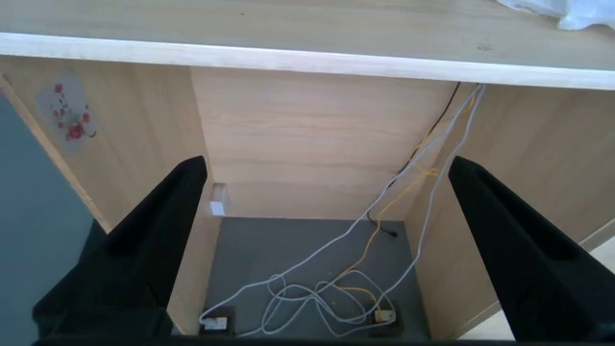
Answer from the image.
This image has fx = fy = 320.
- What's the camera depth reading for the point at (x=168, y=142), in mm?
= 713
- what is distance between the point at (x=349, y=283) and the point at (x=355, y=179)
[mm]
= 390
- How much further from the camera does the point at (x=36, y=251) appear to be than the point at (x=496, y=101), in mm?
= 143
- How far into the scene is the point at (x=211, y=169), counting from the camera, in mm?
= 1116
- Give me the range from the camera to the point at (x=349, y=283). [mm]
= 1187
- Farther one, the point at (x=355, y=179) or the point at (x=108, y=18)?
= point at (x=355, y=179)
